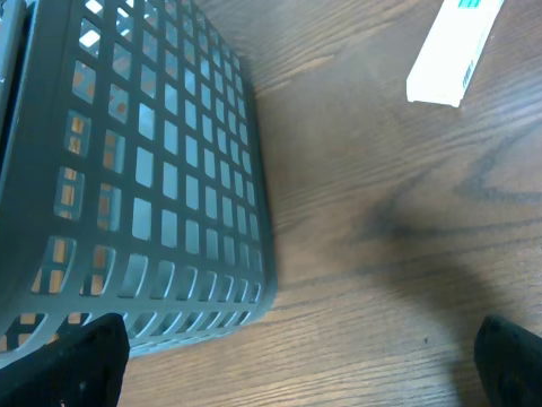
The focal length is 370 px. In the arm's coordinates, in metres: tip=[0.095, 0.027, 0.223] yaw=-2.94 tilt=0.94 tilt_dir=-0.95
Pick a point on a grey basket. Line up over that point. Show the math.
Grey basket: pixel (113, 209)
Going straight down, the gripper lands at: (442, 341)
Error right in the picture ≈ -0.125 m
Error up in the picture ≈ 0.064 m
Picture right, in the arm's axes = (cos(yaw), sin(yaw)) = (cos(-2.94), sin(-2.94)) = (-0.980, -0.200)
Picture up, in the arm's axes = (-sin(yaw), cos(yaw)) = (0.200, -0.980)
Move = error right * picture right + error up * picture up = -0.125 * (-0.980, -0.200) + 0.064 * (0.200, -0.980) = (0.135, -0.038) m
Goal = tip + move = (0.095, 0.027) + (0.135, -0.038) = (0.230, -0.011) m
Length of the move = sqrt(0.135^2 + (-0.038)^2) = 0.140 m
Lined up to begin with (within 0.02 m)? 0.140 >= 0.02, so no
